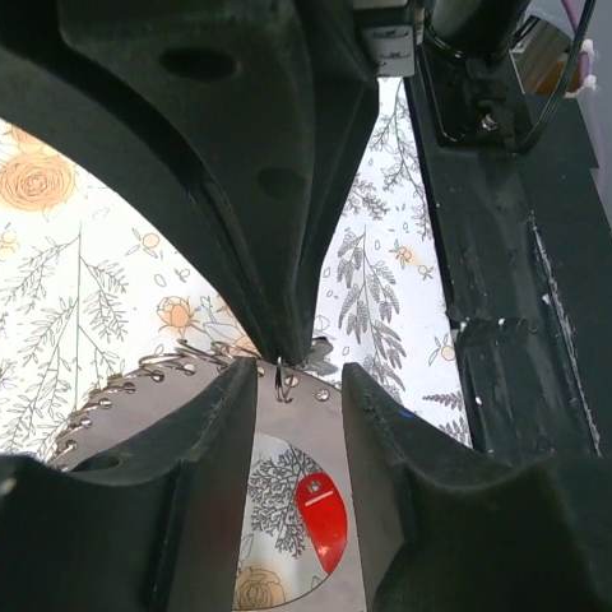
the red tag near x=319, y=500 length estimate: 3.8 centimetres.
width of the red tag near x=319, y=500: 1.8 centimetres.
